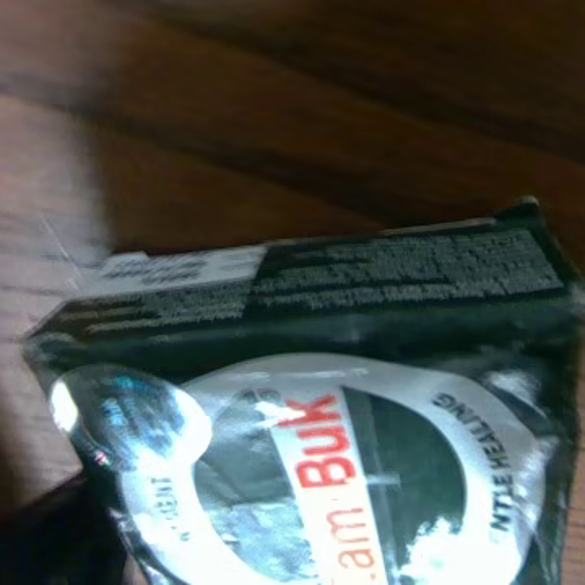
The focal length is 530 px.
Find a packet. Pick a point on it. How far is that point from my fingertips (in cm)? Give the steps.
Where the fingertips would meet: pixel (371, 483), depth ≈ 9.5 cm
Packet: pixel (309, 389), depth ≈ 5.6 cm
Ahead = object depth - fingertip depth = 5.6 - 9.5 = -3.9 cm
Right of the fingertips ≈ -0.7 cm
Down from the fingertips ≈ -2.4 cm
Distance = sqrt(ahead^2 + right^2 + down^2) = sqrt((-3.9)^2 + (-0.7)^2 + (-2.4)^2) = 4.6 cm
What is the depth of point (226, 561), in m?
0.069
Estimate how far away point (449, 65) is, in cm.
6.4
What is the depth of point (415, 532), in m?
0.065
